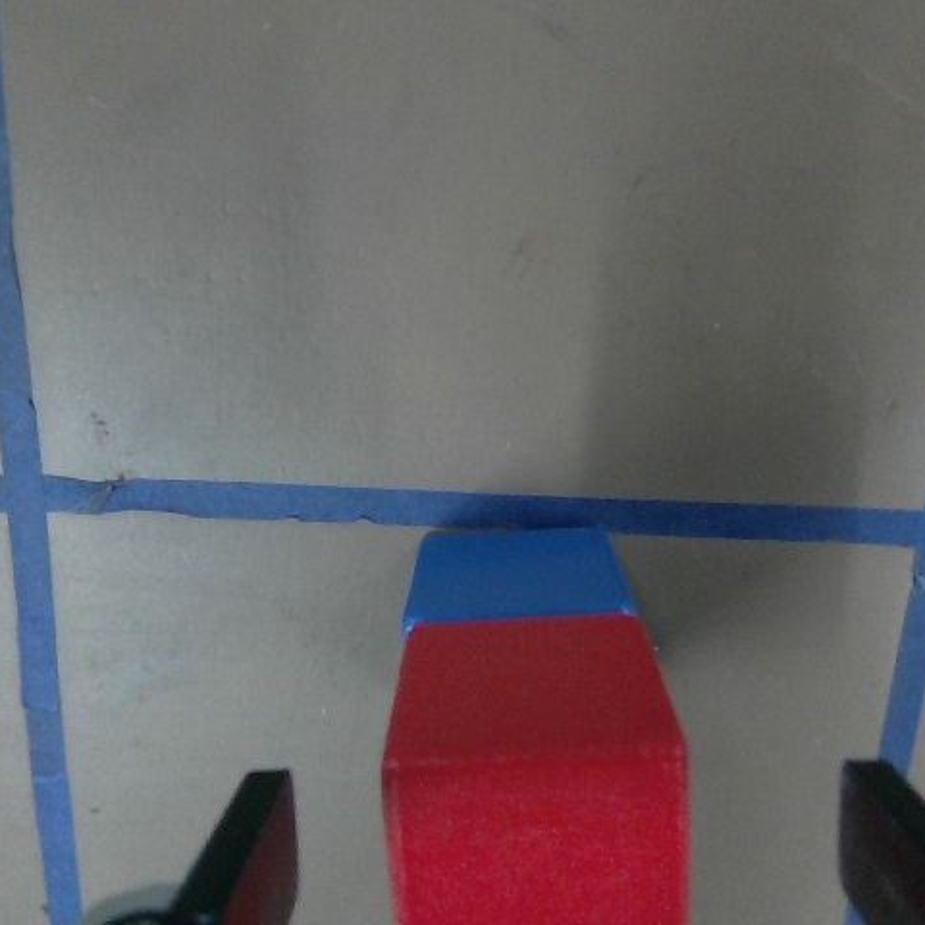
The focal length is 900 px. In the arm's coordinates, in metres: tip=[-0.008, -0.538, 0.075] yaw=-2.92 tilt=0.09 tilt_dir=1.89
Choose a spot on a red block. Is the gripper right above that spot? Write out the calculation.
Red block: at (534, 773)
Where the gripper would land: (561, 785)
Error right in the image ≈ -0.006 m
Error up in the image ≈ 0.012 m
Image right, in the arm's axes = (cos(yaw), sin(yaw)) = (cos(-2.92), sin(-2.92)) = (-0.976, -0.220)
Image up, in the arm's axes = (-sin(yaw), cos(yaw)) = (0.220, -0.976)
Move = error right × image right + error up × image up = -0.006 × (-0.976, -0.220) + 0.012 × (0.220, -0.976) = (0.008, -0.010) m
Target = tip + move = (-0.008, -0.538) + (0.008, -0.010) = (0.000, -0.548) m
Distance to move = √(0.008² + (-0.010)²) = 0.013 m
Lined up (within 0.02 m)? 0.013 < 0.02, so yes
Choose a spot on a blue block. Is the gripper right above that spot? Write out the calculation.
Blue block: at (515, 575)
Where the gripper would land: (561, 785)
Error right in the image ≈ -0.006 m
Error up in the image ≈ 0.022 m
Image right, in the arm's axes = (cos(yaw), sin(yaw)) = (cos(-2.92), sin(-2.92)) = (-0.976, -0.220)
Image up, in the arm's axes = (-sin(yaw), cos(yaw)) = (0.220, -0.976)
Move = error right × image right + error up × image up = -0.006 × (-0.976, -0.220) + 0.022 × (0.220, -0.976) = (0.011, -0.020) m
Target = tip + move = (-0.008, -0.538) + (0.011, -0.020) = (0.003, -0.558) m
Distance to move = √(0.011² + (-0.020)²) = 0.023 m
Lined up (within 0.02 m)? 0.023 ≥ 0.02, so no
